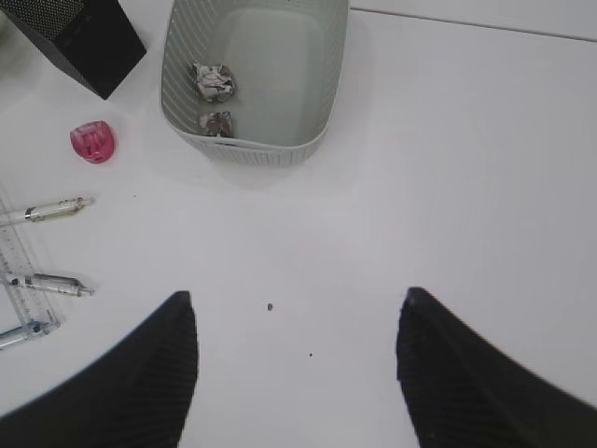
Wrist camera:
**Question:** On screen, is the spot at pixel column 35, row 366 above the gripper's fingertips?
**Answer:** No.

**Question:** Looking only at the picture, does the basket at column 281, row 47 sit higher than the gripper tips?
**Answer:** Yes.

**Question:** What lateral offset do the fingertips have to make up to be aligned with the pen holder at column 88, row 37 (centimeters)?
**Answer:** 18.0 cm left, roughly.

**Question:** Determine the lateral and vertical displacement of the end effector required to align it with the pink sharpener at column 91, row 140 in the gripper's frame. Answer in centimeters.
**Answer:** Move 19.8 cm left and 5.8 cm down.

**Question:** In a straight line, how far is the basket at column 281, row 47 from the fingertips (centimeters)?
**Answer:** Approximately 43.0 cm.

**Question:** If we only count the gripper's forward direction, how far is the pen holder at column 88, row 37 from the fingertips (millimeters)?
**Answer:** Roughly 347 mm ahead of the tips.

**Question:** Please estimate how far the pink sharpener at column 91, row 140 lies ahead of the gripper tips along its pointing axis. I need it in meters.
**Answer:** Approx. 0.354 m.

